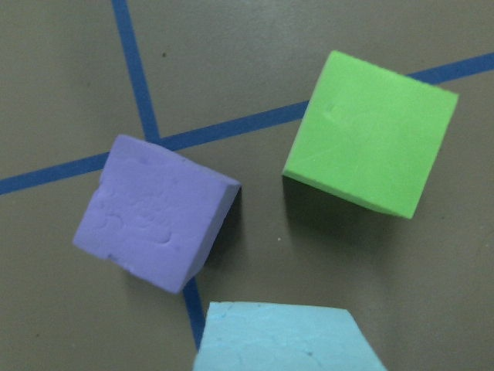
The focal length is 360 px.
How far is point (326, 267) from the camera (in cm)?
21.8
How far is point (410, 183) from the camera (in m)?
0.156
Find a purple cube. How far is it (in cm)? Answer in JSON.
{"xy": [158, 208], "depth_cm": 16.9}
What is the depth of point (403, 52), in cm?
21.5
